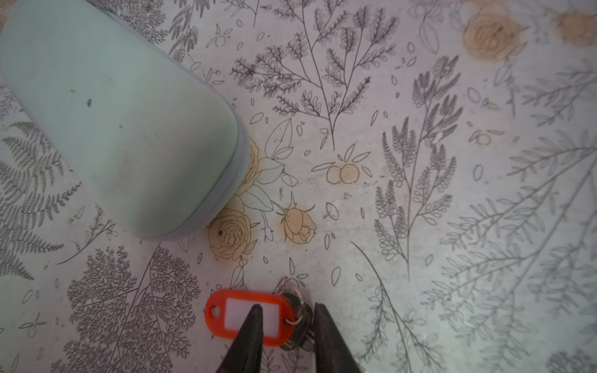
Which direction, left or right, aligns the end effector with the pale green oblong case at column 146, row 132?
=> left
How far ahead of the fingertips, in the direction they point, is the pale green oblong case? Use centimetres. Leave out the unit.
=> 2.5
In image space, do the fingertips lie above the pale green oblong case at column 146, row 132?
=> no
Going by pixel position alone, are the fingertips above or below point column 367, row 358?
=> above
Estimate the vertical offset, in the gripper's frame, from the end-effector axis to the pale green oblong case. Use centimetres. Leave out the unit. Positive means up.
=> 7.1
